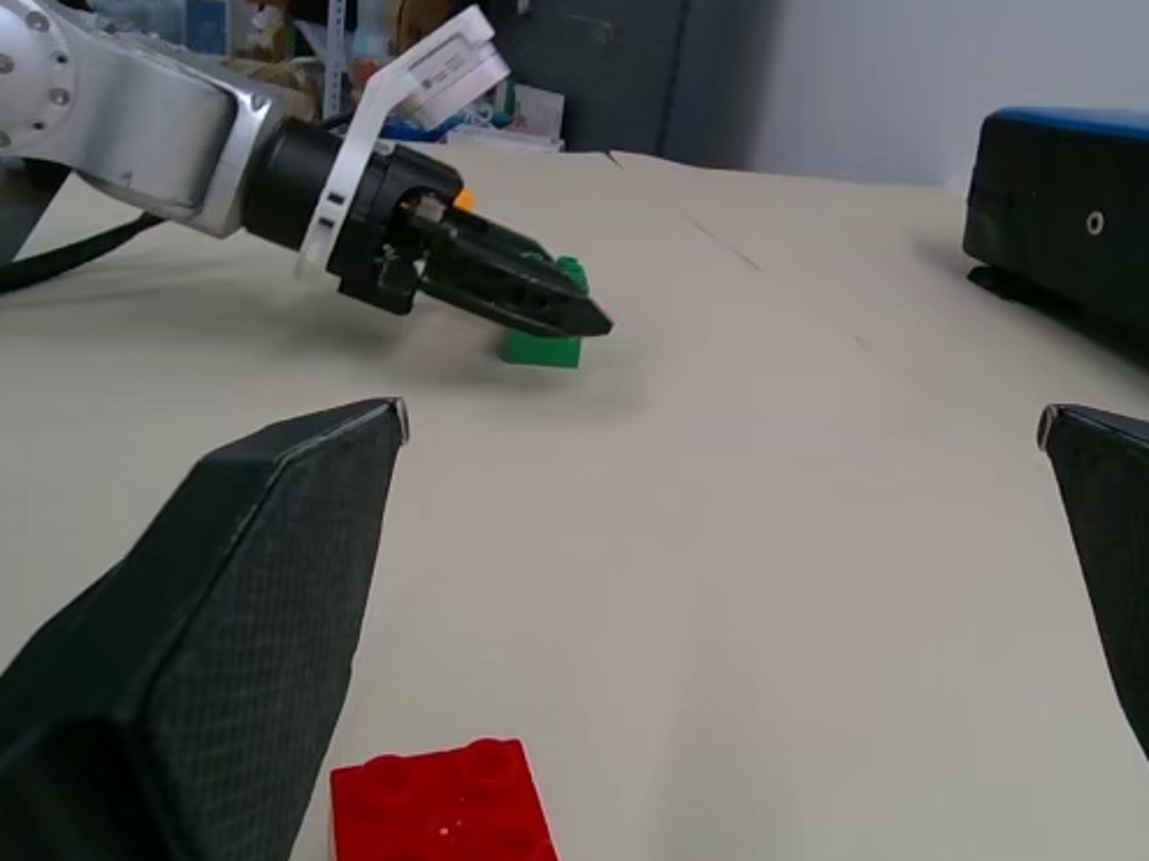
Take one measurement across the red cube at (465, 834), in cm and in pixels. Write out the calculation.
Real span ~ 3.3 cm
Opposite edges: (330, 834), (551, 834)
Apparent span = 551 - 330 = 221 px
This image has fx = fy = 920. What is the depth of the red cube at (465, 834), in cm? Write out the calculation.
Depth = focal length * real span / apparent span = 920 * 3.3 / 221 = 13.7 cm
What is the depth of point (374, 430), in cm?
9.4
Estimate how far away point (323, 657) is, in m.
0.08
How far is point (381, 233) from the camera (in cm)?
33.6
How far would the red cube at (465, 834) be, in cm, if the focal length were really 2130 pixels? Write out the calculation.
Depth = focal length * real span / apparent span = 2130 * 3.3 / 221 = 31.8 cm
